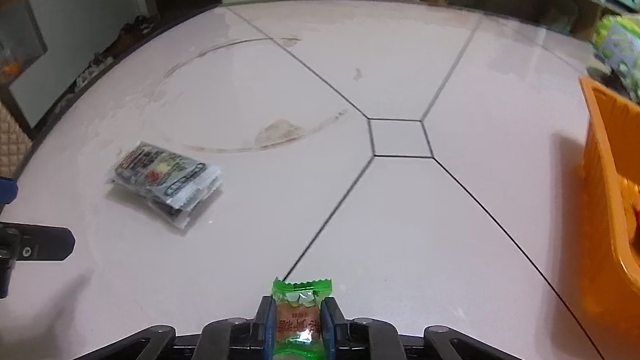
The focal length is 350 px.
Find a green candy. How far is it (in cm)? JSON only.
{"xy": [301, 322], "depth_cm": 13.8}
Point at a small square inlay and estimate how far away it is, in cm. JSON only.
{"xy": [401, 137], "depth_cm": 25.5}
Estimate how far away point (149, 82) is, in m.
0.342
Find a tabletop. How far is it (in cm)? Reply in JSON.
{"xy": [392, 227], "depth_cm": 20.6}
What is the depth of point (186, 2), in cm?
242.6
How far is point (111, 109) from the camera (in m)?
0.317
